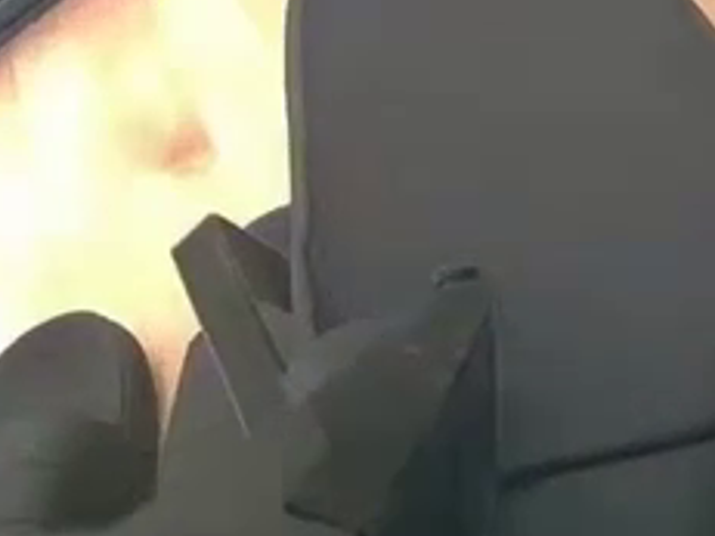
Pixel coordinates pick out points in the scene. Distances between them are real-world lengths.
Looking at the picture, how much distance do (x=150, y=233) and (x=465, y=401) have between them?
434mm

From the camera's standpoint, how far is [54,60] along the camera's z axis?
2.036 feet

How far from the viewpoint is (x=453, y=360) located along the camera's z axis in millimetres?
81

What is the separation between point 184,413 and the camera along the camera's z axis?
35.9 centimetres

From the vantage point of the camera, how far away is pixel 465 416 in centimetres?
8.3

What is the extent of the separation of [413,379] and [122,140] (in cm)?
49.1

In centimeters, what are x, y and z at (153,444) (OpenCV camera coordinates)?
(-7.6, 6.8, 42.8)

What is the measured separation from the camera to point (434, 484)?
0.073 m

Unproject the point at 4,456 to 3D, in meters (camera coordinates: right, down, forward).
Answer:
(-0.122, 0.066, 0.402)

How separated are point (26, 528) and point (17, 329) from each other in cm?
16.7

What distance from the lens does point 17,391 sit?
0.433m

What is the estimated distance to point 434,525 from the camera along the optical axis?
0.074m

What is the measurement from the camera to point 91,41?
0.609 meters

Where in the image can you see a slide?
[515, 91]
